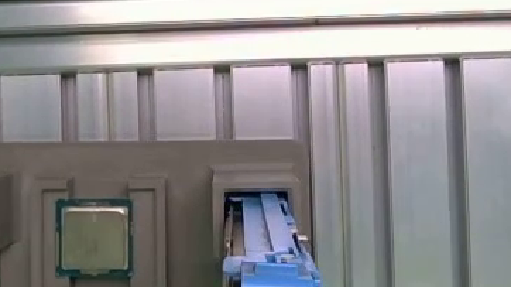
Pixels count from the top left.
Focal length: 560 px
<question>Judging by the image, how wide do you think the processor chip located at (92,226) is?</question>
<answer>About 3.5 centimeters across.</answer>
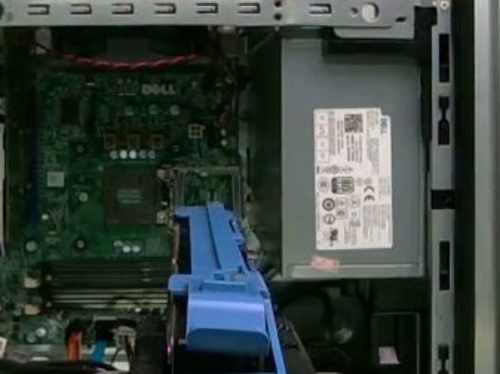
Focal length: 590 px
<question>Judging by the image, how wide do you think the white sticker located at (352,138) is?</question>
<answer>About 4.1 centimeters across.</answer>
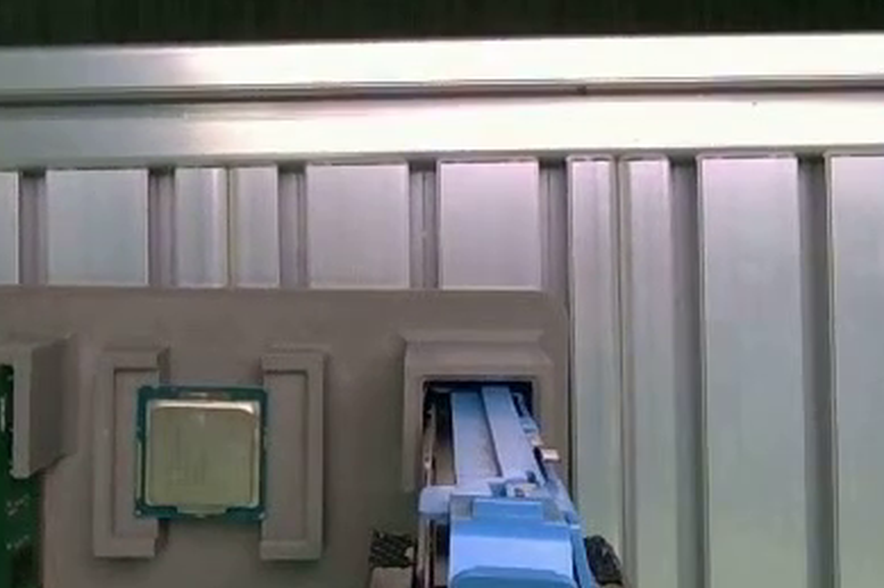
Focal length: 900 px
<question>Judging by the image, how wide do you think the square chip located at (201,434) is?</question>
<answer>About 3.5 centimeters across.</answer>
